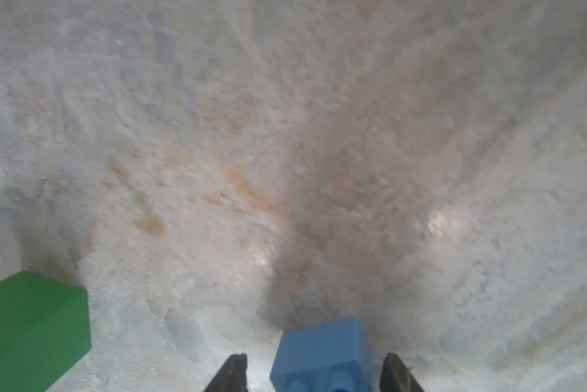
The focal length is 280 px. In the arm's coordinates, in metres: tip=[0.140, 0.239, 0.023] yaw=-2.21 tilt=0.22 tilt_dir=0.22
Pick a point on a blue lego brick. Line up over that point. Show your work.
Blue lego brick: at (322, 376)
Going straight down, the gripper lands at: (314, 364)
Offset right in the image: about 0.004 m
Offset up in the image: about 0.005 m, after correcting for the viewing angle (in raw pixels, the point is below the landing spot)
Image right, in the arm's axes = (cos(yaw), sin(yaw)) = (cos(-2.21), sin(-2.21)) = (-0.597, -0.803)
Image up, in the arm's axes = (-sin(yaw), cos(yaw)) = (0.803, -0.597)
Move = offset right * image right + offset up * image up = 0.004 * (-0.597, -0.803) + 0.005 * (0.803, -0.597) = (0.002, -0.006) m
New position = tip + move = (0.140, 0.239) + (0.002, -0.006) = (0.142, 0.233) m
Distance to move = sqrt(0.002^2 + (-0.006)^2) = 0.006 m
Lined up already (within 0.02 m)? 0.006 < 0.02, so yes
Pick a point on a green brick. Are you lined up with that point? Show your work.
Green brick: at (14, 332)
Going straight down, the gripper lands at: (314, 364)
Offset right in the image: about -0.106 m
Offset up in the image: about 0.006 m
Image right, in the arm's axes = (cos(yaw), sin(yaw)) = (cos(-2.21), sin(-2.21)) = (-0.597, -0.803)
Image up, in the arm's axes = (-sin(yaw), cos(yaw)) = (0.803, -0.597)
Move = offset right * image right + offset up * image up = -0.106 * (-0.597, -0.803) + 0.006 * (0.803, -0.597) = (0.068, 0.082) m
New position = tip + move = (0.140, 0.239) + (0.068, 0.082) = (0.208, 0.321) m
Distance to move = sqrt(0.068^2 + 0.082^2) = 0.107 m
Lined up (within 0.02 m)? 0.107 >= 0.02, so no
